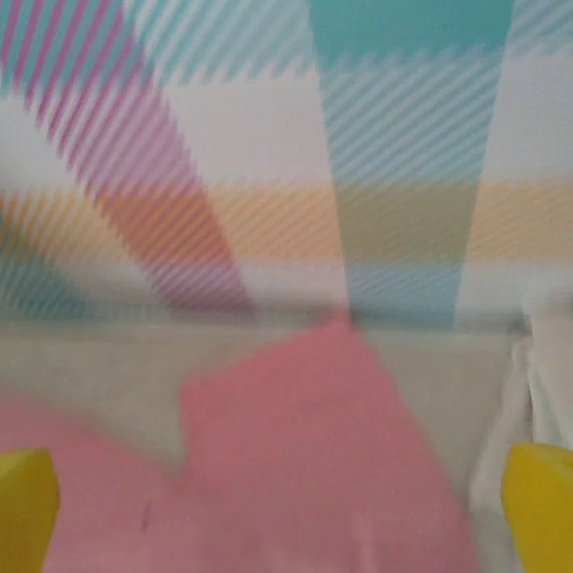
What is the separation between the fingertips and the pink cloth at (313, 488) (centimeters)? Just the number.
32.8
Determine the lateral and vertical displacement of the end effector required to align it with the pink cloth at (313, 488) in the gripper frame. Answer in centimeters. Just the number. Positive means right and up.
3.0, -24.6
